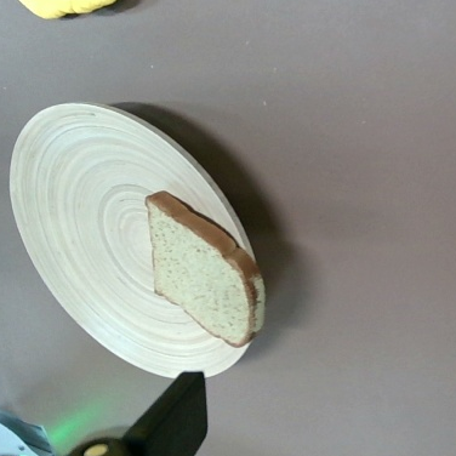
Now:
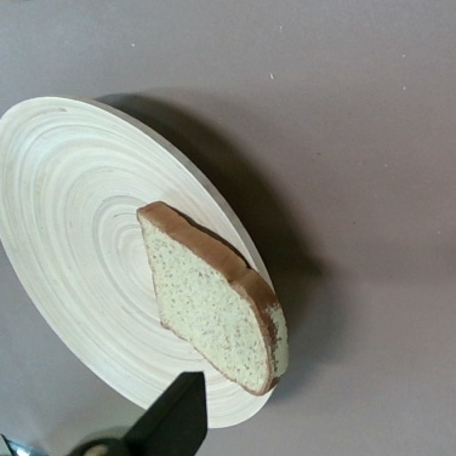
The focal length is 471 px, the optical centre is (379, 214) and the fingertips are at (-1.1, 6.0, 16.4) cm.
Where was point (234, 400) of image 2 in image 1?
[216, 354]
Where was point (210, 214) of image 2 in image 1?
[208, 203]
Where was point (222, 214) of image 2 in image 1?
[220, 204]
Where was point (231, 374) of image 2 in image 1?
[215, 331]
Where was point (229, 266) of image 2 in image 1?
[223, 244]
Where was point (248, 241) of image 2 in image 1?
[238, 226]
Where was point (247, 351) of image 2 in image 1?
[232, 311]
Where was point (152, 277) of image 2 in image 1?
[151, 252]
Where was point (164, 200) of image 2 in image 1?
[168, 190]
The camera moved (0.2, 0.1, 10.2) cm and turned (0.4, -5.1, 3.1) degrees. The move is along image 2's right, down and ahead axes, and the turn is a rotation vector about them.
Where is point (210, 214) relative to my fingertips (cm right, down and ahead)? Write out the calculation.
Match in image 1: (208, 203)
Lens distortion: small
Corrected for the turn = (208, 203) rotated by (-0.4, 5.1, -3.1) degrees = (254, 214)
Parallax in x = 254 - 210 = 44 px
Pixels from centre = 254 - 379 = -125 px
Depth = (focal length * move right - pixels from centre * move ahead) / parallax = (471 * 0.2 - (-125) * 10.2) / 44 = (94.2 - (-1275)) / 44 = 1369.2 / 44 = 31.1 cm
Right of the camera = (x - centre x) * depth / focal length = (210 - 379) * 31.1 / 471 = -11.2 cm
Down from the camera = (y - centre y) * depth / focal length = (214 - 214) * 31.1 / 471 = 0.0 cm
Offset = (right, down, depth) - fingertips = (-11.2, 0.0, 31.1) - (-1.1, 6.0, 16.4) = (-10.1, -6.0, 14.7) cm
Would closing now pinch that exact spot? no
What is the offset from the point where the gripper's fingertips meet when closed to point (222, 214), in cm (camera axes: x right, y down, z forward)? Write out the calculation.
Match in image 1: (220, 204)
Lens distortion: small
Corrected for the turn = (220, 204) rotated by (-0.4, 5.1, -3.1) degrees = (265, 215)
Parallax in x = 265 - 222 = 43 px
Pixels from centre = 265 - 379 = -114 px
Depth = (focal length * move right - pixels from centre * move ahead) / parallax = (471 * 0.2 - (-114) * 10.2) / 43 = (94.2 - (-1162.8)) / 43 = 1257 / 43 = 29.2 cm
Right of the camera = (x - centre x) * depth / focal length = (222 - 379) * 29.2 / 471 = -9.7 cm
Down from the camera = (y - centre y) * depth / focal length = (214 - 214) * 29.2 / 471 = 0.0 cm
Offset = (right, down, depth) - fingertips = (-9.7, 0.0, 29.2) - (-1.1, 6.0, 16.4) = (-8.6, -6.0, 12.8) cm
Would closing now pinch that exact spot? no
